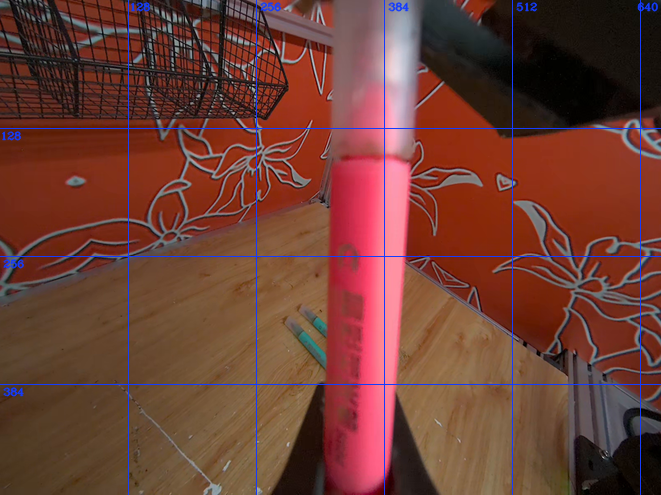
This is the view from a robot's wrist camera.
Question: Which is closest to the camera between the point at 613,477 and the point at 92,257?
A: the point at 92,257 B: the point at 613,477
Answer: B

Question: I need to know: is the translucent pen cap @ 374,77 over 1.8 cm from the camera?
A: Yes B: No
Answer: A

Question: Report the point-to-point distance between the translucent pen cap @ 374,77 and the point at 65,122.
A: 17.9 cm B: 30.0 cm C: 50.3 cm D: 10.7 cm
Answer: C

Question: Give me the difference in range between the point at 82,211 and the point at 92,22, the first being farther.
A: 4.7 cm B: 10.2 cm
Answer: B

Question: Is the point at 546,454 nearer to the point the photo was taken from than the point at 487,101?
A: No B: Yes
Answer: A

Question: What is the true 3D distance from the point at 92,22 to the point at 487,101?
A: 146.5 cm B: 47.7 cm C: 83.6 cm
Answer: B

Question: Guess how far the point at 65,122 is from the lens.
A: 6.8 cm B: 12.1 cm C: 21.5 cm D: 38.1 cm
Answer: D

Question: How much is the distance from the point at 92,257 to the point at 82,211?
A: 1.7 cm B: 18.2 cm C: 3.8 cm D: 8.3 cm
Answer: D

